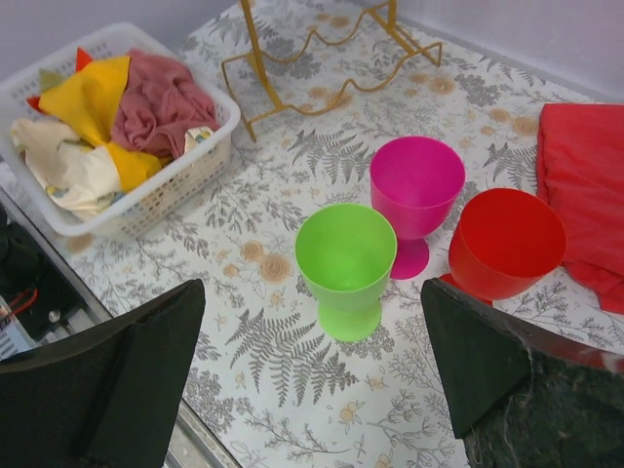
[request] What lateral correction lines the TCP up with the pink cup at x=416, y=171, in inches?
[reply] right: 4.1
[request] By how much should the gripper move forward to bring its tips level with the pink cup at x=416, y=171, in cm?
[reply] 22.2
